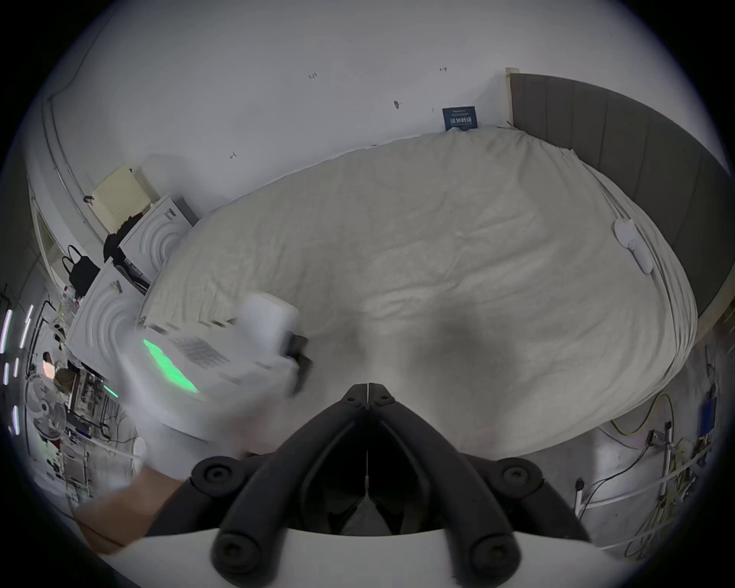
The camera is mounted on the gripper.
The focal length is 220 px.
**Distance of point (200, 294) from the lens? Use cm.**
53.3

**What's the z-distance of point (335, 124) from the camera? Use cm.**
89.2

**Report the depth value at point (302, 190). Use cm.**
73.2

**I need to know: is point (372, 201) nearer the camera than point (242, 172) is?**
yes

